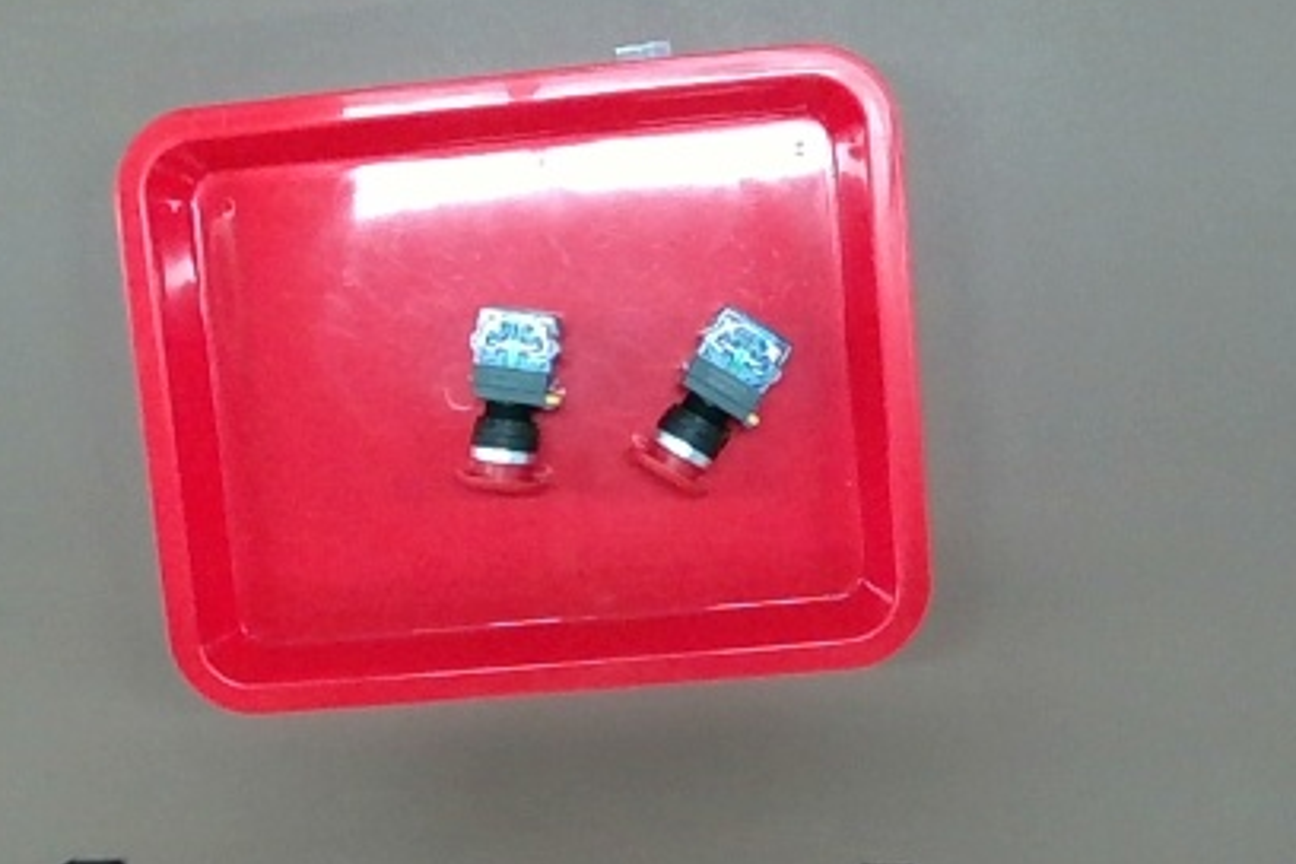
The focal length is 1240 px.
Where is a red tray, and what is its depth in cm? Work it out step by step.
Position in the image: (316, 239)
Endpoints: (144, 420), (912, 348)
Span in the image = sqrt((912 - 144)^2 + (420 - 348)^2) = 771 px
True span: about 33.3 cm
Depth = focal length * true span / span in the image = 1240 * 33.3 / 771 = 53.6 cm
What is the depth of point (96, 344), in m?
0.561
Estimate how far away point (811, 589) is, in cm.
55.6
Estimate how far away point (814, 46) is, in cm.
50.8
